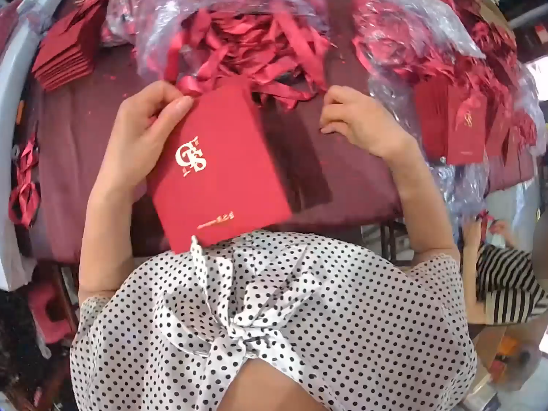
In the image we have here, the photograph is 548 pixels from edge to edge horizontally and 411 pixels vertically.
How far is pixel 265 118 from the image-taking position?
30.5 cm

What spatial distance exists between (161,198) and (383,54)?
17.21 inches

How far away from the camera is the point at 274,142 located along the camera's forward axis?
1.012 ft

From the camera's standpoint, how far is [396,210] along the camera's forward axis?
342 mm

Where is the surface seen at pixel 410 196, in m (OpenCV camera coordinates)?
(0.183, -0.011, 0.262)

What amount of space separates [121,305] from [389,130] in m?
0.347

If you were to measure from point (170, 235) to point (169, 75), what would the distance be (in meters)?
0.186

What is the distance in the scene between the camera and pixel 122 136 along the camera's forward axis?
0.507 feet

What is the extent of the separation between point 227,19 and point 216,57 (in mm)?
59

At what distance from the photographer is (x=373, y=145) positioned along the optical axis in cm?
25.2

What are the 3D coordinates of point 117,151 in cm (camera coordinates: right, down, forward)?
(-13.5, -4.6, 15.6)

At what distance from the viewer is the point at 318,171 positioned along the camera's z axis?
12.56 inches

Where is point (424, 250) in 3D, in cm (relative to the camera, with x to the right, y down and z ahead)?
(22.4, 6.9, 27.7)

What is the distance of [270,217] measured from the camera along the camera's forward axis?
0.205 meters

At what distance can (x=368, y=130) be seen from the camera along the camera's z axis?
245mm

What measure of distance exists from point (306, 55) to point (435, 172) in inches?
12.89

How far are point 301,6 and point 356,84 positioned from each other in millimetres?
194

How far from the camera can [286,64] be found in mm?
267
